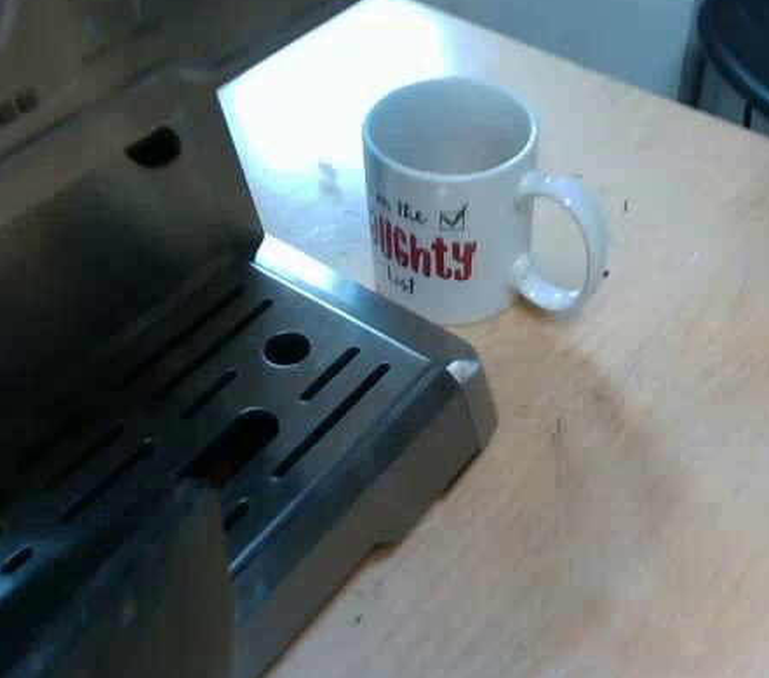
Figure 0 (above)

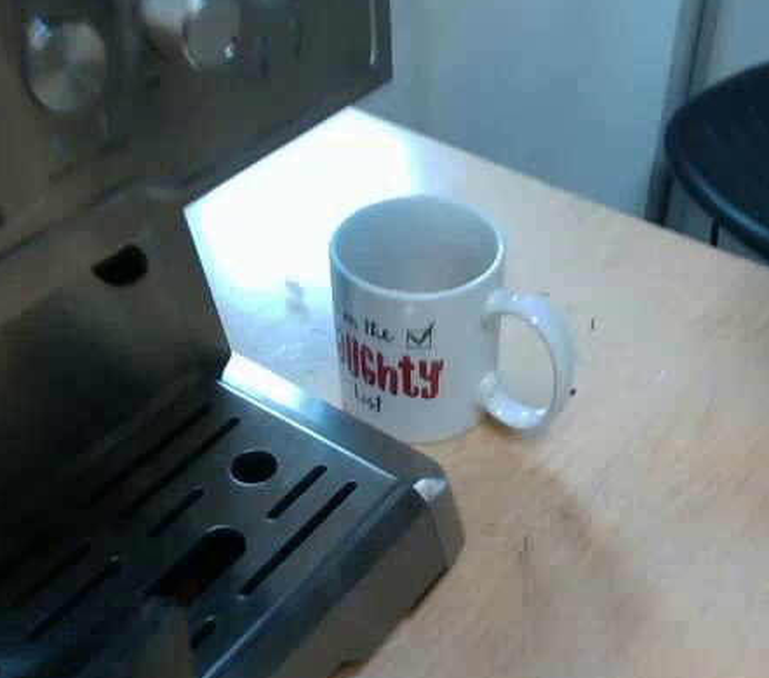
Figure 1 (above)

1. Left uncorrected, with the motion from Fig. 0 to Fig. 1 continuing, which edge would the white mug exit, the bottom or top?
Bottom.
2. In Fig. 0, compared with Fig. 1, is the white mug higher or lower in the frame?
Higher.
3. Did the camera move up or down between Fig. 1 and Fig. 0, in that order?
Down.
